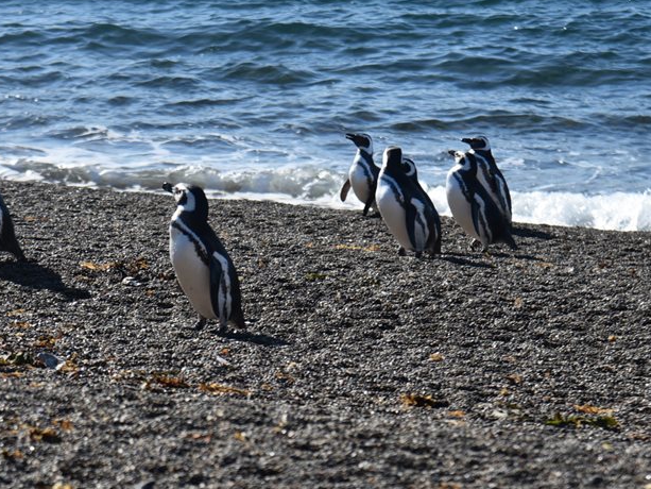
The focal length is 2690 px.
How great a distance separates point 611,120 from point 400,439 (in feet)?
67.4

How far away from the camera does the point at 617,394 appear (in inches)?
505

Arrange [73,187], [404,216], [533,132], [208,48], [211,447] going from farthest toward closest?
[208,48] > [533,132] > [73,187] > [404,216] > [211,447]

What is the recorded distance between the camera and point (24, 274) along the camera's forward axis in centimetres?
1674

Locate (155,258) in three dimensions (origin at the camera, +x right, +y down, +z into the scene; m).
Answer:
(-1.12, 0.09, 17.78)

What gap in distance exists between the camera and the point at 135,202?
22359 mm

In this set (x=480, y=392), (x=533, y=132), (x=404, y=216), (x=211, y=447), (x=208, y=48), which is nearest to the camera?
(x=211, y=447)

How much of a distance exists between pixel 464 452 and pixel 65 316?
547 cm

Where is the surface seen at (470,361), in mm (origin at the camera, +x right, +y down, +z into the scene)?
(740, 597, 13740)

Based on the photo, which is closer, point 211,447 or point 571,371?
point 211,447

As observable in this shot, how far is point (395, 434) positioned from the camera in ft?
33.1

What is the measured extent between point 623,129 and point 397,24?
8.01m

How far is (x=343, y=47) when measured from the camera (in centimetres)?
3568

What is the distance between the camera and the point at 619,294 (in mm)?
16188

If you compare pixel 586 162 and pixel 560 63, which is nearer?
pixel 586 162

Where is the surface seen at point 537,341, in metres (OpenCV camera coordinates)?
(1.14, 0.52, 14.50)

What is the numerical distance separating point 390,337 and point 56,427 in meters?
4.74

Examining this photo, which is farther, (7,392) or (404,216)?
(404,216)

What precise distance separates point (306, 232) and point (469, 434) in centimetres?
1044

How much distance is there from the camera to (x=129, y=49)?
117ft

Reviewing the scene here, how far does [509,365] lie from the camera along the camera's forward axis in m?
13.7

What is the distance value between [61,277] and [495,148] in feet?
40.5

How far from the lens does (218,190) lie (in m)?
25.0
